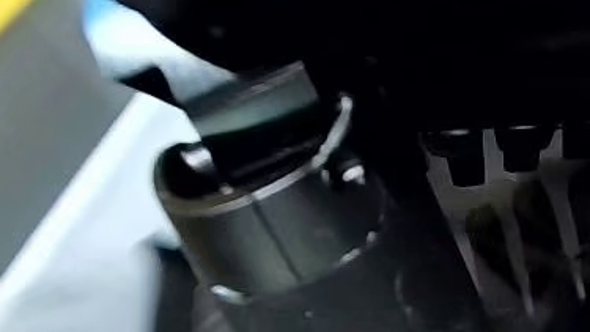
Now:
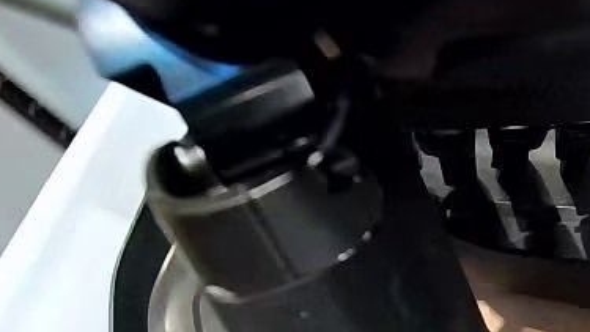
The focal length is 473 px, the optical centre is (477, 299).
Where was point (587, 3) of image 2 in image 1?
on the gripper
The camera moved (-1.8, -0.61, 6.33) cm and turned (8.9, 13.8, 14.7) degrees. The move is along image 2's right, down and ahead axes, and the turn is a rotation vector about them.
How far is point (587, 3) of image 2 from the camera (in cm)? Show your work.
Match in image 1: it moves with the camera, so can't triangulate
Depth: about 4.6 cm
